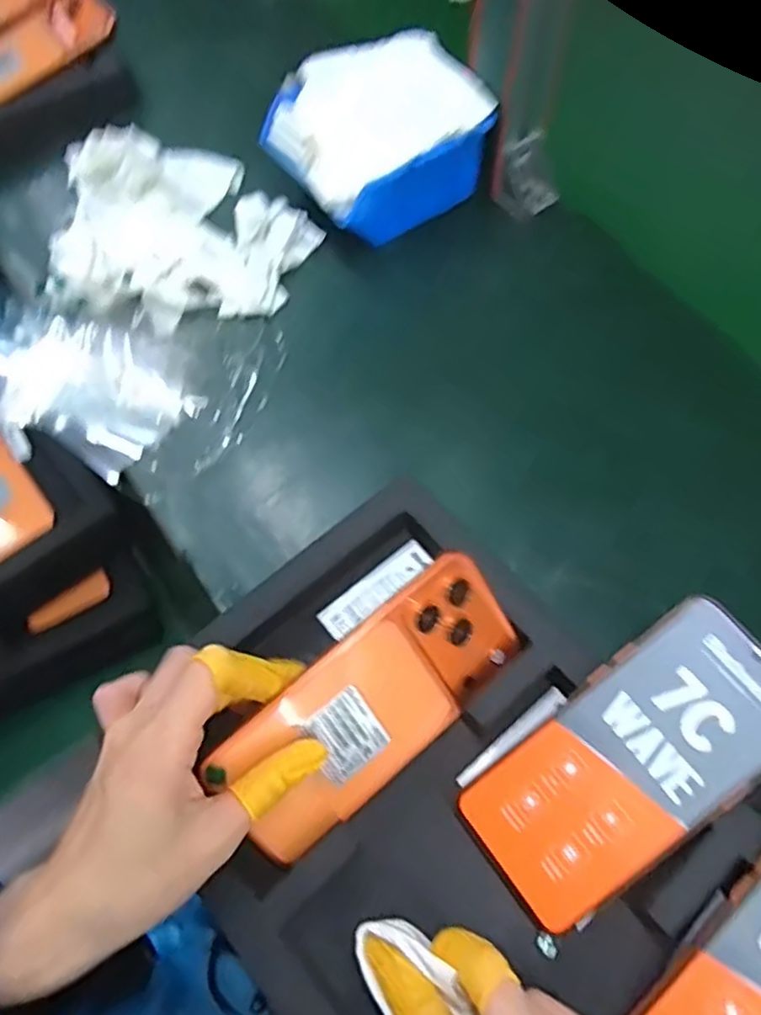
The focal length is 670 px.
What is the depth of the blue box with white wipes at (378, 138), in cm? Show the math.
Edge pixels: (308, 56), (454, 208)
Real size parallel to the image plane: about 15.9 cm
Apparent size = sqrt((454 - 308)^2 + (208 - 56)^2) = 211 px
Distance = focal length * real size / apparent size = 670 * 15.9 / 211 = 50.5 cm
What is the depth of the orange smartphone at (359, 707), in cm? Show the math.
Edge pixels: (248, 835), (503, 613)
Real size parallel to the image plane: about 16.5 cm
Apparent size = sqrt((503 - 248)^2 + (835 - 613)^2) = 338 px
Distance = focal length * real size / apparent size = 670 * 16.5 / 338 = 32.7 cm
